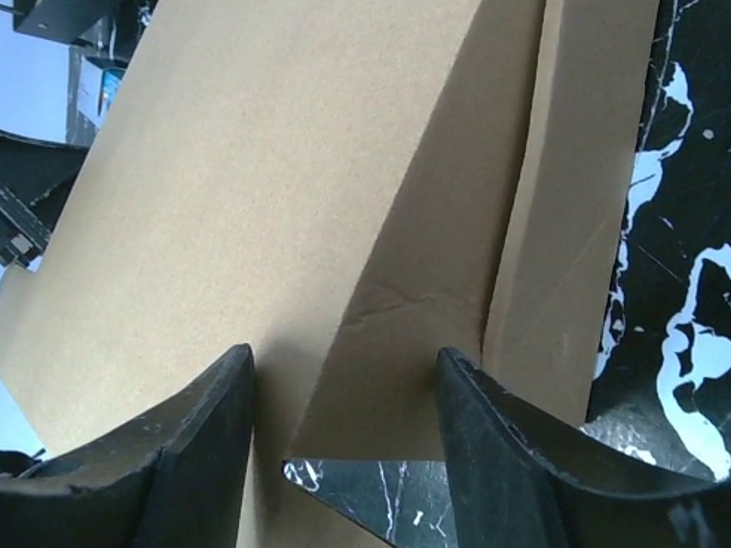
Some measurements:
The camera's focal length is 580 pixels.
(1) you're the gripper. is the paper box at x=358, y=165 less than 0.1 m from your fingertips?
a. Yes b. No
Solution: a
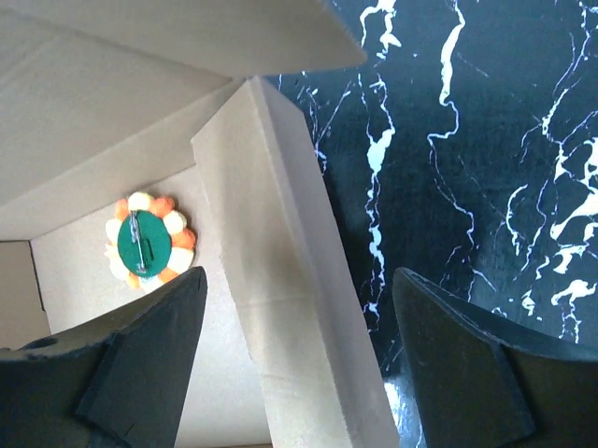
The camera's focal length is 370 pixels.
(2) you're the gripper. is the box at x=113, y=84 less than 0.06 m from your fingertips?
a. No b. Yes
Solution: a
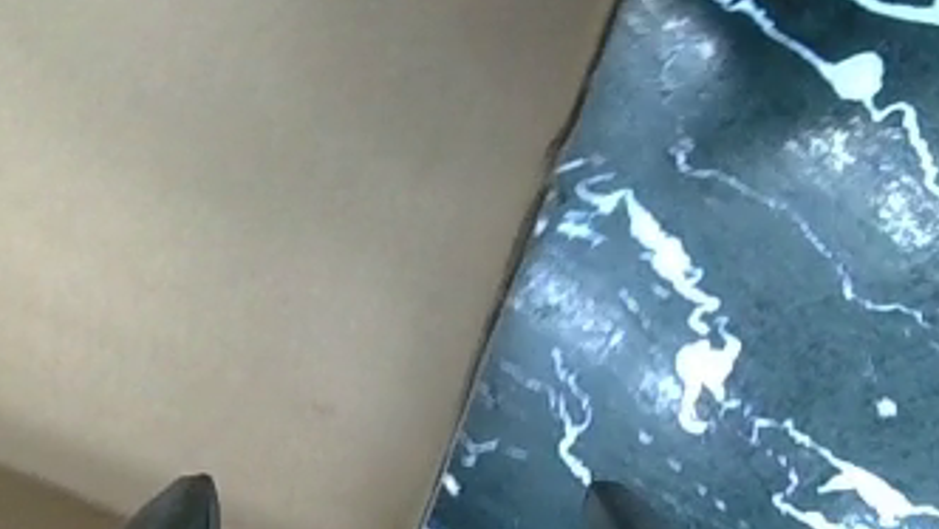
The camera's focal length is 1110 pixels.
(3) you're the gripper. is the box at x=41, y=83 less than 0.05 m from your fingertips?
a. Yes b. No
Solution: b
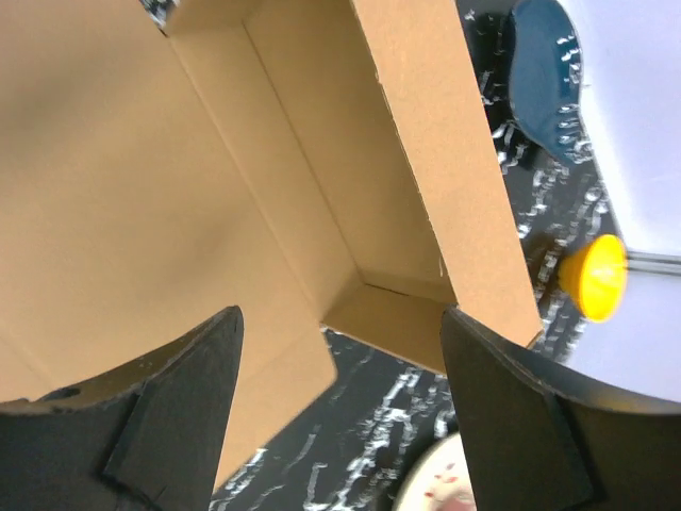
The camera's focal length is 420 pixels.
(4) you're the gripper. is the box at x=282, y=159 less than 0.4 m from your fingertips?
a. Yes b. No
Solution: a
